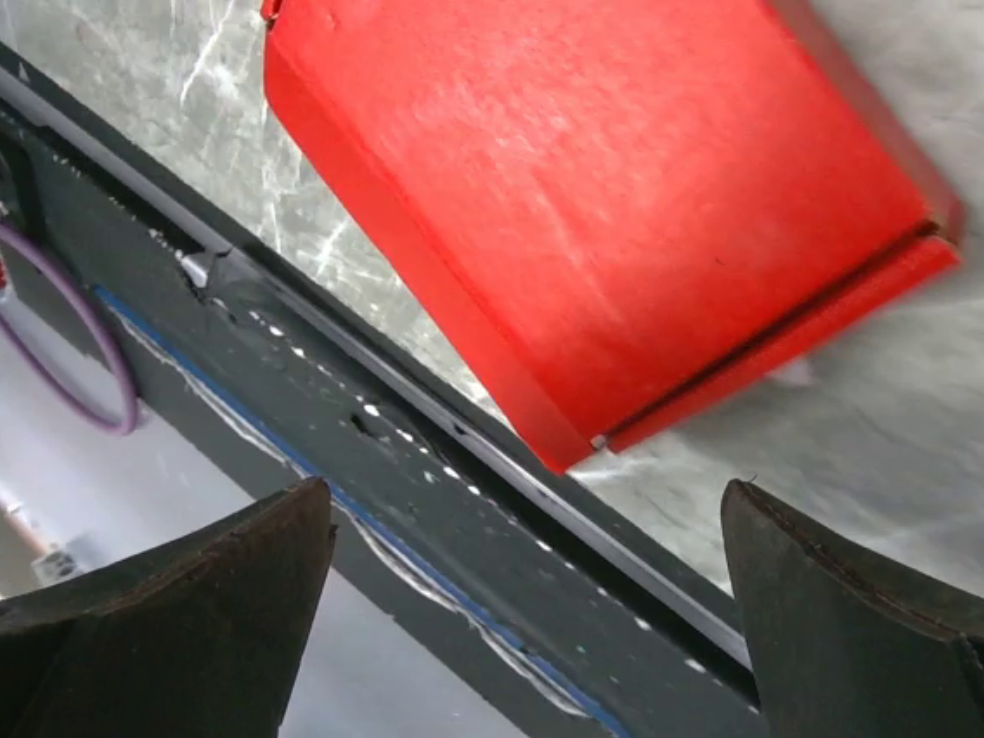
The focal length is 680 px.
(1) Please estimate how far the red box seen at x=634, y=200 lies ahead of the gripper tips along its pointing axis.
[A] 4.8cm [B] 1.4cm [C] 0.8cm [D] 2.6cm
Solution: [D]
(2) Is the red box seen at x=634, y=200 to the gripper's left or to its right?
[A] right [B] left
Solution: [A]
